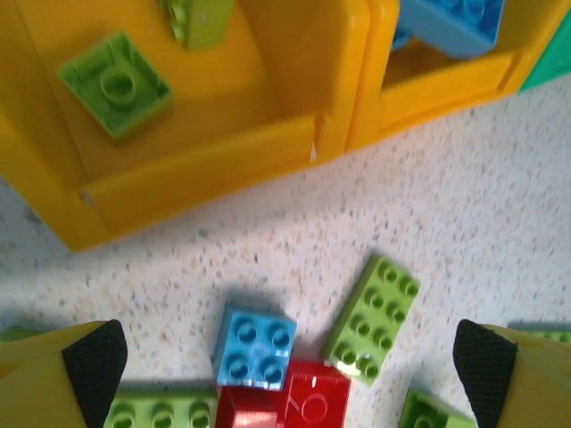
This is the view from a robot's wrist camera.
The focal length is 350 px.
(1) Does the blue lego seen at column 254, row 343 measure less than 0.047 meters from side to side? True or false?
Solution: true
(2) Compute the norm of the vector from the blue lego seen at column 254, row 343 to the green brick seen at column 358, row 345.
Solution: about 0.060 meters
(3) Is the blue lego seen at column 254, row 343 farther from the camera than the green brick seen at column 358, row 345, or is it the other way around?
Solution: the green brick
